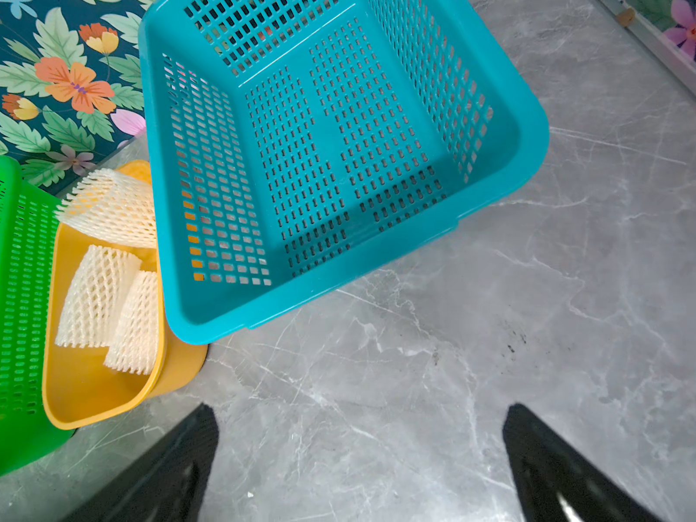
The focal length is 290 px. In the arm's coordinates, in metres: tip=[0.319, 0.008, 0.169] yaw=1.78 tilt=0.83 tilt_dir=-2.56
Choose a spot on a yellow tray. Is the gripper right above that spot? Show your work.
Yellow tray: at (88, 392)
Spot straight below the gripper: (425, 378)
Offset right in the image ≈ -0.349 m
Offset up in the image ≈ -0.024 m
Image right, in the arm's axes = (cos(yaw), sin(yaw)) = (cos(1.78), sin(1.78)) = (-0.208, 0.978)
Image up, in the arm's axes = (-sin(yaw), cos(yaw)) = (-0.978, -0.208)
Move = offset right × image right + offset up × image up = -0.349 × (-0.208, 0.978) + (-0.024) × (-0.978, -0.208) = (0.096, -0.336) m
New position = tip + move = (0.319, 0.008) + (0.096, -0.336) = (0.415, -0.328) m
Length of the move = √(0.096² + (-0.336)²) = 0.349 m
Lined up (within 0.02 m)? 0.349 ≥ 0.02, so no
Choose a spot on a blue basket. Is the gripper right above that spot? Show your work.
Blue basket: at (343, 122)
Spot straight below the gripper: (425, 378)
Offset right in the image ≈ -0.070 m
Offset up in the image ≈ 0.242 m
Image right, in the arm's axes = (cos(yaw), sin(yaw)) = (cos(1.78), sin(1.78)) = (-0.208, 0.978)
Image up, in the arm's axes = (-sin(yaw), cos(yaw)) = (-0.978, -0.208)
Move = offset right × image right + offset up × image up = -0.070 × (-0.208, 0.978) + 0.242 × (-0.978, -0.208) = (-0.222, -0.119) m
New position = tip + move = (0.319, 0.008) + (-0.222, -0.119) = (0.097, -0.111) m
Length of the move = √((-0.222)² + (-0.119)²) = 0.252 m
Lined up (within 0.02 m)? 0.252 ≥ 0.02, so no
